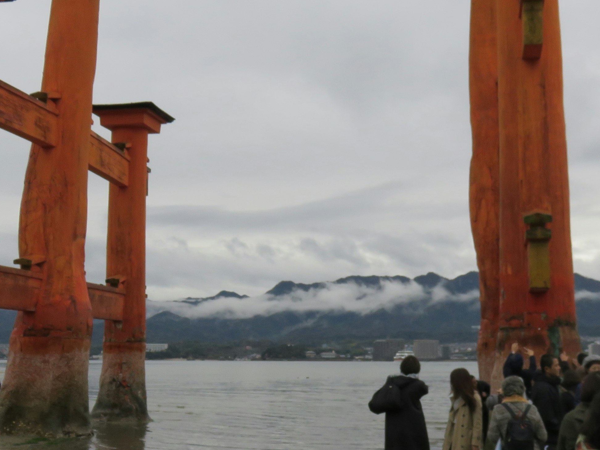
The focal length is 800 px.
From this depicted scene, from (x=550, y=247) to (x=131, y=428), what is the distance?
33.2ft

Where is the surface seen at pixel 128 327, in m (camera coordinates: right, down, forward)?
(-4.19, 2.51, 19.64)

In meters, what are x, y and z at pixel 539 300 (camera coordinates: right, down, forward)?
(3.78, 1.19, 12.36)

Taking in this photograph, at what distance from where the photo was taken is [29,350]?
1463 cm

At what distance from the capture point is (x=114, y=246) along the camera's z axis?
1989 centimetres

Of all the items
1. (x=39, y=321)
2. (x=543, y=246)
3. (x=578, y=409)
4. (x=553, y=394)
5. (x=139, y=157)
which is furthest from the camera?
(x=139, y=157)

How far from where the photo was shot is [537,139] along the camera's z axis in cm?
1275

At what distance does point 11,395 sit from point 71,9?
7.38 meters

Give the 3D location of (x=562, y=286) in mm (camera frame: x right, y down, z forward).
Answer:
(4144, 974, 12376)

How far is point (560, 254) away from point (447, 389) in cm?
4291

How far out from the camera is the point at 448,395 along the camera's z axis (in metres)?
46.4

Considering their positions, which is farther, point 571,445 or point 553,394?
point 553,394

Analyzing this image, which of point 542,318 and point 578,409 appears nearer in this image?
point 578,409

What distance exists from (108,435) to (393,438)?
359 inches

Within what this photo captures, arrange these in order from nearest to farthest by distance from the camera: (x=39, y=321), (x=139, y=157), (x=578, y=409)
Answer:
(x=578, y=409) → (x=39, y=321) → (x=139, y=157)

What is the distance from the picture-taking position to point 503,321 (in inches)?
497

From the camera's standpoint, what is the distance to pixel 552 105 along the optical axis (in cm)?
1299

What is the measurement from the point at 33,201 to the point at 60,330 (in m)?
2.52

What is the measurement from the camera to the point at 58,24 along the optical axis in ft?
51.7

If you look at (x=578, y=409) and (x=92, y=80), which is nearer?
(x=578, y=409)

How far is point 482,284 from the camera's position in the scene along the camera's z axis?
49.6ft

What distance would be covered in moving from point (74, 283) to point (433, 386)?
5353 cm

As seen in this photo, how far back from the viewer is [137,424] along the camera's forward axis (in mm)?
18405
